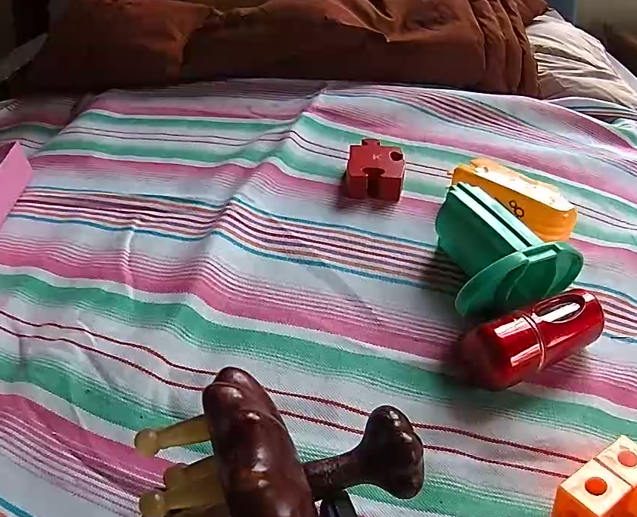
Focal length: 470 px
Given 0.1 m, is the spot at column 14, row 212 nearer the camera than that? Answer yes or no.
No.

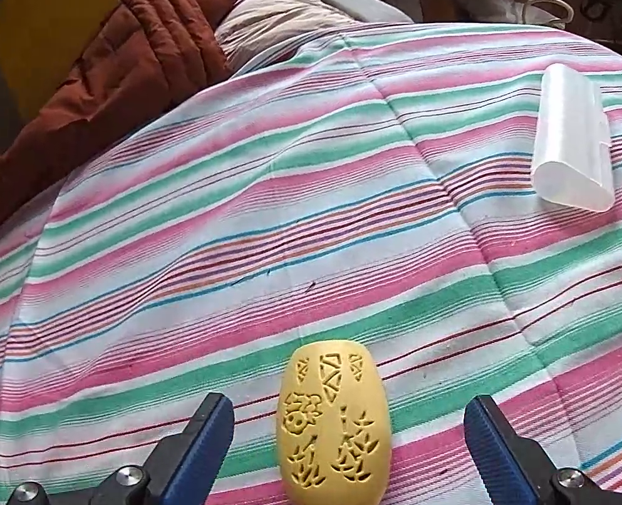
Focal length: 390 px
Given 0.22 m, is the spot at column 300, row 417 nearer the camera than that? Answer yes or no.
Yes.

